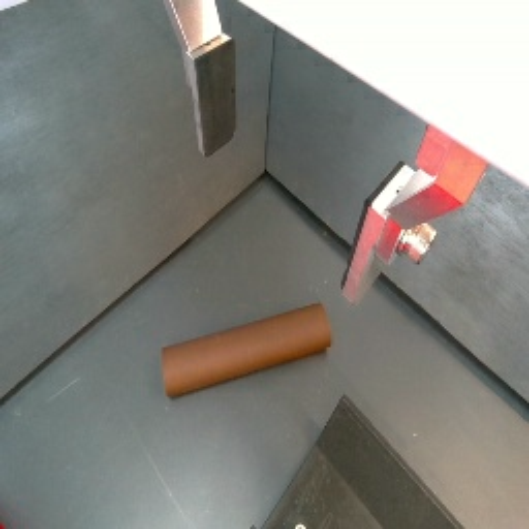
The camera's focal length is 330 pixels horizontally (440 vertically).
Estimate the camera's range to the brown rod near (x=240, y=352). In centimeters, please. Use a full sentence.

From the viewpoint of this photo, the brown rod near (x=240, y=352) is 28.2cm away.

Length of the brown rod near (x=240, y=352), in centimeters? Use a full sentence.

Measured end to end, the brown rod near (x=240, y=352) is approximately 14.8cm.

